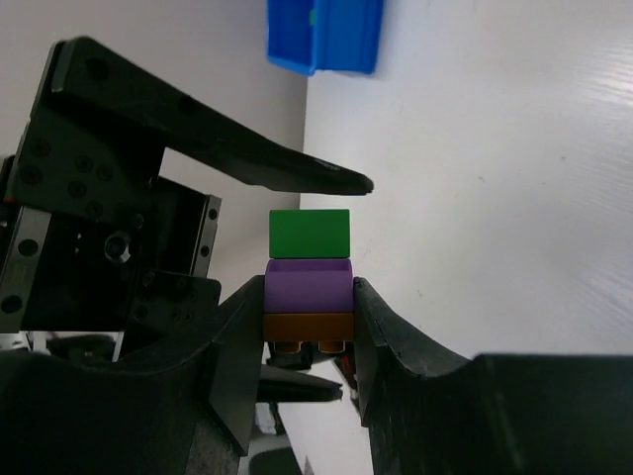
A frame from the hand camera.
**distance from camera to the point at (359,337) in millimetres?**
112 mm

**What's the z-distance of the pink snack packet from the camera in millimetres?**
no pink snack packet in this image

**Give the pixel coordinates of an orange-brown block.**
(308,325)

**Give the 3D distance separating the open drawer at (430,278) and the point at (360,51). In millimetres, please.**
open drawer not visible

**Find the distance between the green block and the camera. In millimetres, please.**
151 mm

